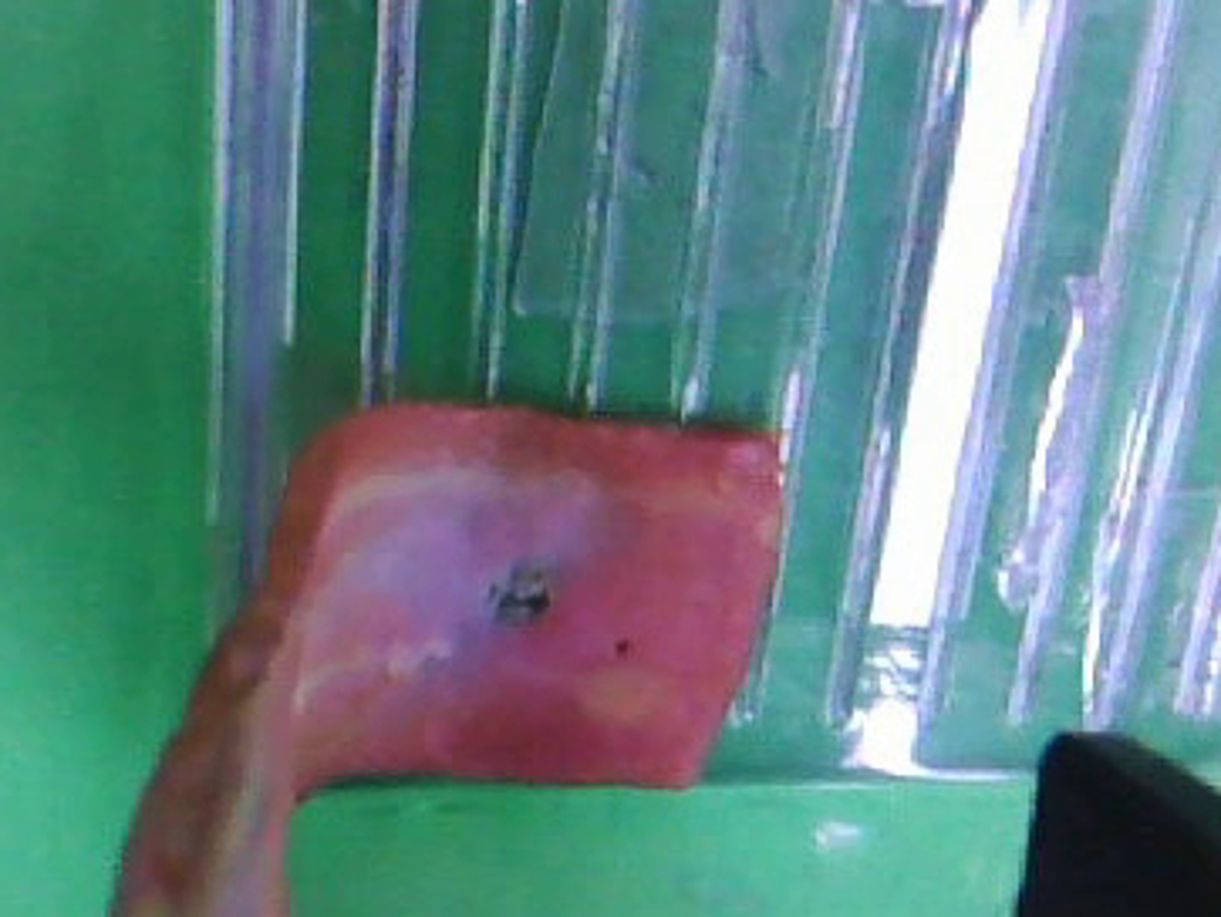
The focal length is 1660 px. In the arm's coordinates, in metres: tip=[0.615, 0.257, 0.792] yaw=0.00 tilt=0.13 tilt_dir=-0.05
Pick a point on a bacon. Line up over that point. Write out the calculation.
Bacon: pixel (504, 635)
Going straight down, the gripper lands at: (320, 566)
Offset right in the picture ≈ 0.021 m
Offset up in the picture ≈ -0.012 m
Picture right, in the arm's axes = (cos(yaw), sin(yaw)) = (cos(0.00), sin(0.00)) = (1.000, 0.000)
Picture up, in the arm's axes = (-sin(yaw), cos(yaw)) = (0.000, 1.000)
Move = offset right · picture right + offset up · picture up = 0.021 · (1.000, 0.000) + (-0.012) · (0.000, 1.000) = (0.021, -0.012) m
Goal = tip + move = (0.615, 0.257) + (0.021, -0.012) = (0.636, 0.245) m
Length of the move = √(0.021² + (-0.012)²) = 0.024 m
Lined up to begin with (within 0.02 m)? 0.024 ≥ 0.02, so no
